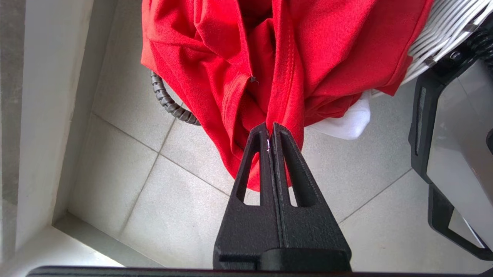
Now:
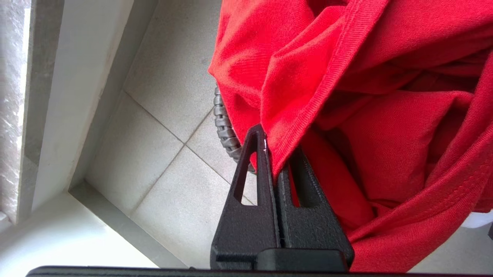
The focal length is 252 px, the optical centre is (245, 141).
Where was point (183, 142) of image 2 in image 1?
[157, 151]
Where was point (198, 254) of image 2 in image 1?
[191, 262]
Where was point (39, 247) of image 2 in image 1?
out of view
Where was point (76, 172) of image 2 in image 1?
[58, 203]
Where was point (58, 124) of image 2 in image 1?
[33, 151]
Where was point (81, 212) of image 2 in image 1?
[69, 243]
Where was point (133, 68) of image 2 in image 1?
[98, 90]
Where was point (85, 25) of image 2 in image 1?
[47, 52]
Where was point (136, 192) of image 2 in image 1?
[120, 212]
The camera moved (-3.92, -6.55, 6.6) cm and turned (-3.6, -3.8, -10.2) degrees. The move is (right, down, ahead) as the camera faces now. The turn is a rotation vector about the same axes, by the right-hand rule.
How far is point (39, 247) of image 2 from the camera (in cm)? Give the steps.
Match in image 1: out of view, so can't triangulate
Depth ≈ 86.4 cm
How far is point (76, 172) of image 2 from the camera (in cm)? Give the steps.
Match in image 1: (58, 203)
Lens distortion: small
Corrected for the turn = (58, 203) rotated by (3.6, 3.8, 10.2) degrees = (78, 153)
Disparity in y = 153 - 172 = -19 px
Pixels from centre = 153 - 141 = 12 px
Depth = (focal length · move down - pixels from centre · move ahead) / disparity = (252 · (-6.55) - 12 · 6.6) / (-19) = (-1650.6 - 79.2) / (-19) = -1729.8 / (-19) = 91.0 cm
